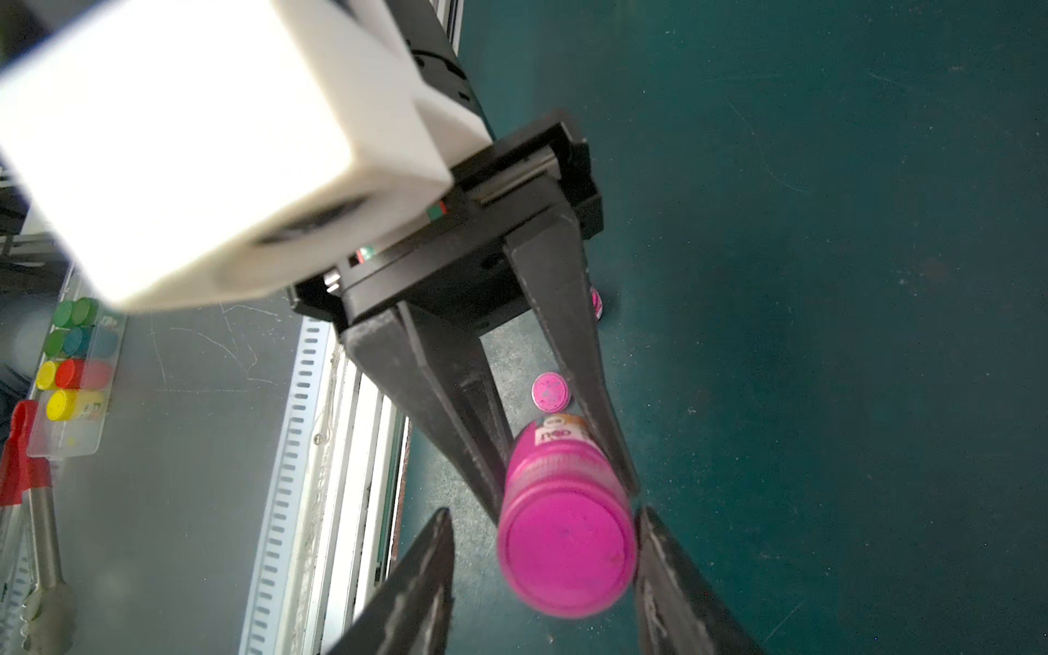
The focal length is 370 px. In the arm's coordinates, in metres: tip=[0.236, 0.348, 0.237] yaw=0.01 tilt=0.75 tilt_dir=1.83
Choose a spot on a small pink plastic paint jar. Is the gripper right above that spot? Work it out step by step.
Small pink plastic paint jar: at (565, 524)
Where the gripper would land: (536, 529)
Gap right in the picture ~ 0.010 m
Gap up in the picture ~ 0.006 m
Picture right, in the arm's axes = (cos(yaw), sin(yaw)) = (cos(0.01), sin(0.01)) = (1.000, 0.010)
Picture up, in the arm's axes = (-sin(yaw), cos(yaw)) = (-0.010, 1.000)
Move = gap right * picture right + gap up * picture up = 0.010 * (1.000, 0.010) + 0.006 * (-0.010, 1.000) = (0.010, 0.006) m
New position = tip + move = (0.236, 0.348) + (0.010, 0.006) = (0.246, 0.354) m
Length of the move = sqrt(0.010**2 + 0.006**2) = 0.012 m
Lined up (within 0.02 m)? 0.012 < 0.02, so yes
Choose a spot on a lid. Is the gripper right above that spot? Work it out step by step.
Lid: at (551, 394)
Where the gripper would land: (536, 529)
Gap right in the picture ~ -0.037 m (as if seen from straight overhead; perspective puts the point's pixel right of the landing spot)
Gap up in the picture ~ 0.049 m
Picture right, in the arm's axes = (cos(yaw), sin(yaw)) = (cos(0.01), sin(0.01)) = (1.000, 0.010)
Picture up, in the arm's axes = (-sin(yaw), cos(yaw)) = (-0.010, 1.000)
Move = gap right * picture right + gap up * picture up = -0.037 * (1.000, 0.010) + 0.049 * (-0.010, 1.000) = (-0.037, 0.049) m
New position = tip + move = (0.236, 0.348) + (-0.037, 0.049) = (0.199, 0.397) m
Length of the move = sqrt((-0.037)**2 + 0.049**2) = 0.061 m
Lined up (within 0.02 m)? 0.061 >= 0.02, so no
